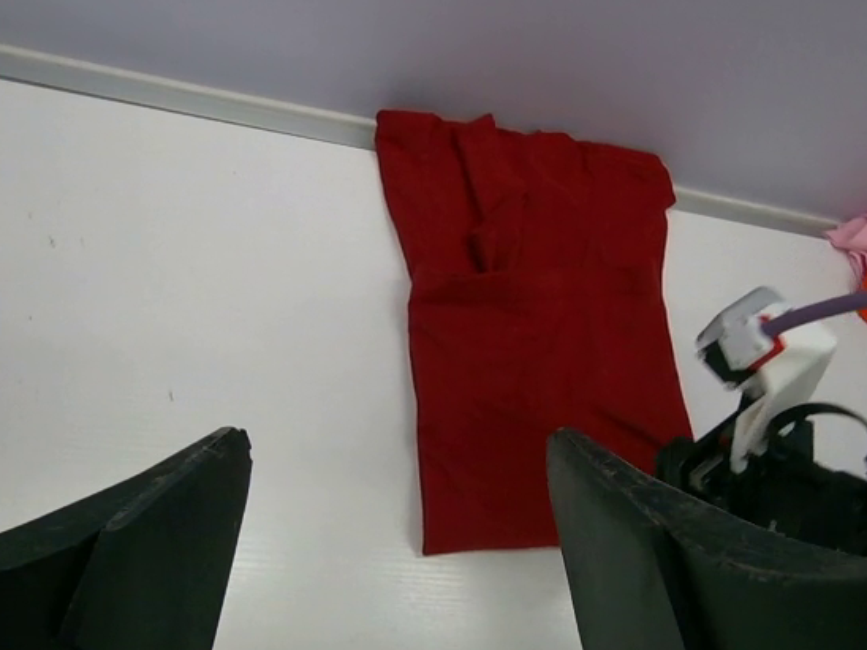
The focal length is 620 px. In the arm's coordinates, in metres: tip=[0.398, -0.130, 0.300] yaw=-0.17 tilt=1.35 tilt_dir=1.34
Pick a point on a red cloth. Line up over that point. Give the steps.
Red cloth: pixel (533, 233)
Where the gripper would land: (298, 579)
Gap right in the image ≈ 0.175 m
Gap up in the image ≈ 0.289 m
Image right, in the arm's axes = (cos(yaw), sin(yaw)) = (cos(-0.17), sin(-0.17)) = (0.986, -0.169)
Image up, in the arm's axes = (-sin(yaw), cos(yaw)) = (0.169, 0.986)
Move = gap right × image right + gap up × image up = 0.175 × (0.986, -0.169) + 0.289 × (0.169, 0.986) = (0.221, 0.255) m
Goal = tip + move = (0.398, -0.130) + (0.221, 0.255) = (0.619, 0.125) m
Distance to move = √(0.221² + 0.255²) = 0.337 m
Lined up to begin with (within 0.02 m)? 0.337 ≥ 0.02, so no
